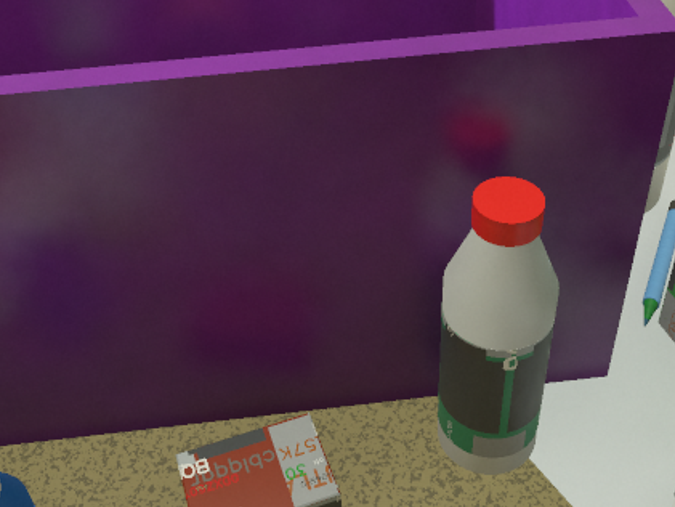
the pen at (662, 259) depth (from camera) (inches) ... 21.9
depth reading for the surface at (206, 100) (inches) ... 14.0
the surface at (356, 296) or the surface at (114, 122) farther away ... surface at (356, 296)
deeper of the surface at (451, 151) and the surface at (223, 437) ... surface at (223, 437)
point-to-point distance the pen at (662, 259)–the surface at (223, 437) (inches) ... 11.3
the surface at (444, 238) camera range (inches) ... 16.6
